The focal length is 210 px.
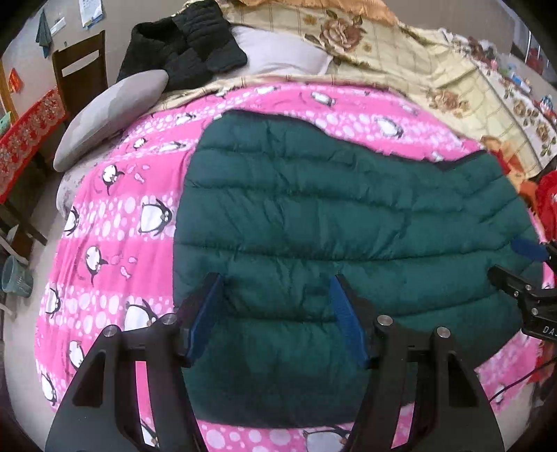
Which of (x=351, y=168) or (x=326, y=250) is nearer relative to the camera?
(x=326, y=250)

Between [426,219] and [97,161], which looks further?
[97,161]

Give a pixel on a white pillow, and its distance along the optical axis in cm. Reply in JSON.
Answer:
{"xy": [278, 52], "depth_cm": 53.0}

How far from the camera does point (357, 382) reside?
9.5cm

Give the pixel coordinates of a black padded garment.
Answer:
(188, 48)

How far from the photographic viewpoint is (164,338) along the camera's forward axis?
6.3cm

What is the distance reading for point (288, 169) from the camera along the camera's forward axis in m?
0.16

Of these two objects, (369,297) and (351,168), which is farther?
(351,168)

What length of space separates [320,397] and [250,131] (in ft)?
0.69

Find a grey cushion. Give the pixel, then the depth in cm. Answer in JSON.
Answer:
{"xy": [111, 111], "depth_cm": 36.5}

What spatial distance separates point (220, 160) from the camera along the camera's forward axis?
0.17 m

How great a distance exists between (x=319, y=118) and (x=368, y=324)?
0.33 meters

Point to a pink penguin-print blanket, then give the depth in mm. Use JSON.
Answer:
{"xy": [115, 215], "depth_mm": 250}

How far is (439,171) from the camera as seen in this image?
0.20 metres

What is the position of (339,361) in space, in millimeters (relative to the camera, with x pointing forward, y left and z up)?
(99, -36, -76)

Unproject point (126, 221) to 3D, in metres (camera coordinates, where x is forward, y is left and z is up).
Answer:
(0.249, 0.209, 0.009)

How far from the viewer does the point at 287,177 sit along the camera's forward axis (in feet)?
0.52

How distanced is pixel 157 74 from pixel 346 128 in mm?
619

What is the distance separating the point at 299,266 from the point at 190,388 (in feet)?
0.33

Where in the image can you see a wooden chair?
[81,73]

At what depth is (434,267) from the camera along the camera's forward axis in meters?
0.12

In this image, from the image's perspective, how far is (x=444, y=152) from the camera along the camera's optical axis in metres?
0.30

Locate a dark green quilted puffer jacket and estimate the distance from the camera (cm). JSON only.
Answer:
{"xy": [330, 222], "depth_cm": 13.9}
